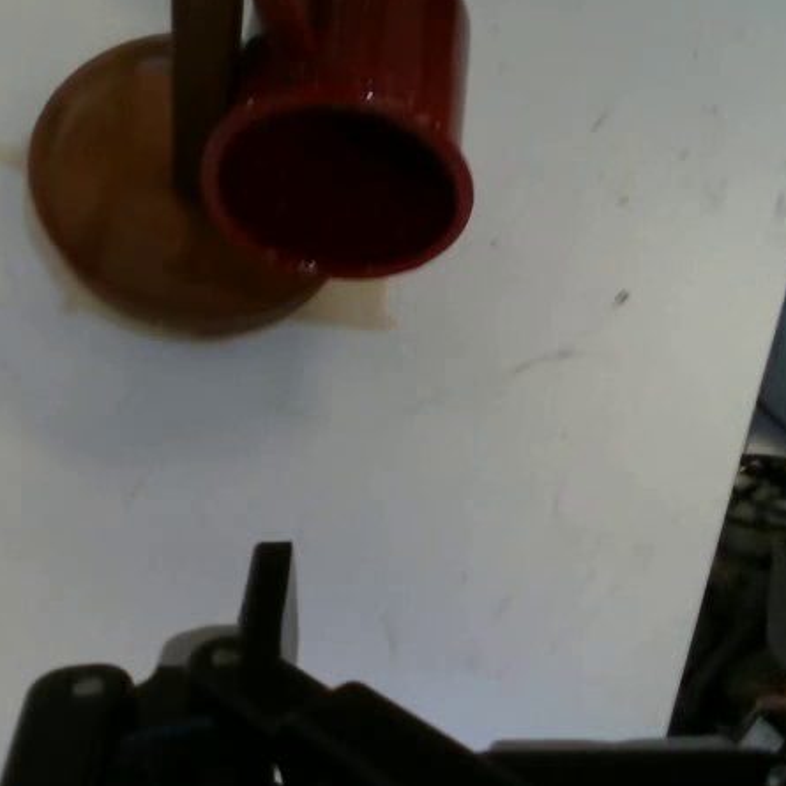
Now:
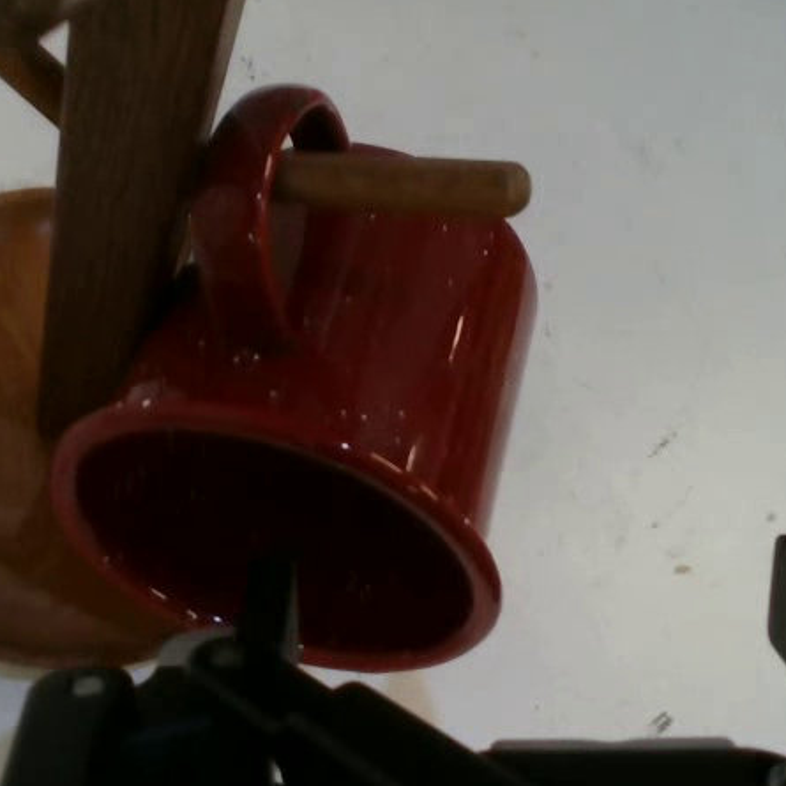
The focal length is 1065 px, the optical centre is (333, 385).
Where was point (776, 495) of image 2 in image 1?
[687, 145]
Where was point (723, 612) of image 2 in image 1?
[656, 226]
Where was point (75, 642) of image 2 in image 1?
[233, 310]
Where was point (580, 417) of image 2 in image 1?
[537, 121]
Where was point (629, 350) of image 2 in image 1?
[567, 68]
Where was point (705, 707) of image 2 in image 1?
[650, 285]
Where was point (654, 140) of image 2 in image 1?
out of view
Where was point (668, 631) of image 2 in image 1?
[618, 244]
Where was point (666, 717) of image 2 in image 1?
[623, 296]
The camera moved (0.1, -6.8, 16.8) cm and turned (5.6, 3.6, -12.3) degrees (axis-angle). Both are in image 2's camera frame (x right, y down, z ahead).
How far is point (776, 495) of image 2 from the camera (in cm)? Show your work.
In image 1: (687, 145)
Lens distortion: small
Without the rotation = (687, 145) rotated by (-5.6, -3.6, 12.3) degrees = (641, 326)
Parallax in y = 326 - 495 = -169 px
Pixels from centre = 326 - 385 = -59 px
Depth = (focal length * move down - pixels from centre * move ahead) / parallax = (1065 * (-6.8) - (-59) * 16.8) / (-169) = (-7242 - (-991.2)) / (-169) = -6250.8 / (-169) = 37.0 cm
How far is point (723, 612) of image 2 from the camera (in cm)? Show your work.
In image 1: (656, 226)
Lens distortion: small
Without the rotation = (656, 226) rotated by (-5.6, -3.6, 12.3) degrees = (597, 396)
Parallax in y = 396 - 612 = -216 px
Pixels from centre = 396 - 385 = 11 px
Depth = (focal length * move down - pixels from centre * move ahead) / parallax = (1065 * (-6.8) - 11 * 16.8) / (-216) = (-7242 - 184.8) / (-216) = -7426.8 / (-216) = 34.4 cm
